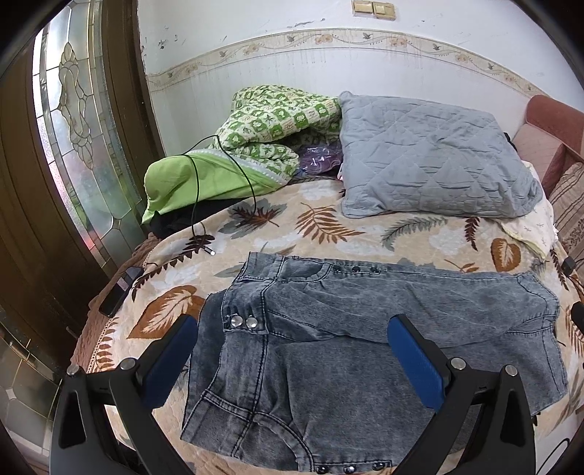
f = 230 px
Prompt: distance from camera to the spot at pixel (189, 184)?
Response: about 50.0 centimeters

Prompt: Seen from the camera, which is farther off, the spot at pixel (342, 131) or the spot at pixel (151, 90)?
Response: the spot at pixel (151, 90)

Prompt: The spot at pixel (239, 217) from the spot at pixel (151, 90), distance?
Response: about 87.9 centimeters

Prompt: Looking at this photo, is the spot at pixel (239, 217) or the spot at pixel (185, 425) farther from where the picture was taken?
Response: the spot at pixel (239, 217)

